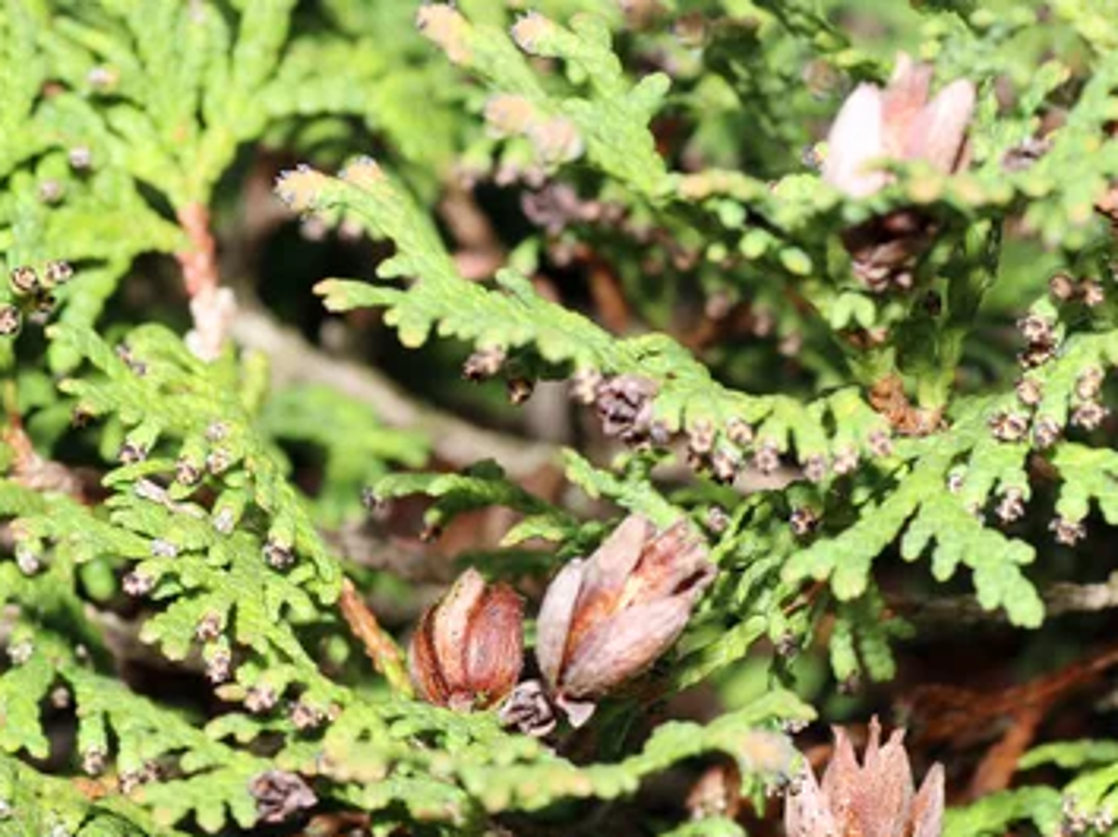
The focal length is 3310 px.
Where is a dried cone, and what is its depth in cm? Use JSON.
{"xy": [895, 140], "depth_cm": 16.5}
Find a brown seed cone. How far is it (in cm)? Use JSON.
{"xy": [617, 611], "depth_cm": 17.0}
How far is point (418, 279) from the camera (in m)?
0.174
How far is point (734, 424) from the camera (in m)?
0.166
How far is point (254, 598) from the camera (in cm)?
17.5
